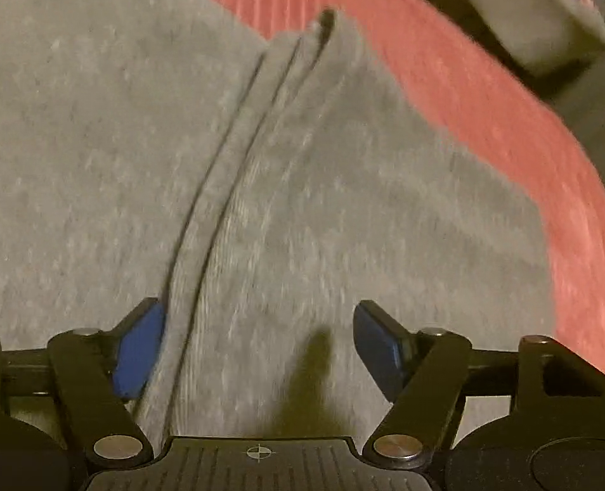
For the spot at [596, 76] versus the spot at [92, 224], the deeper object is the spot at [596, 76].
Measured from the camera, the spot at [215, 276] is 14.9 cm away.
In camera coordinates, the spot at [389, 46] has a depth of 36.3 cm.
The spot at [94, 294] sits 13.0 cm from the camera.
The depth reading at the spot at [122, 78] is 16.2 cm.
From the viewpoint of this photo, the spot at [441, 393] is 8.1 cm away.
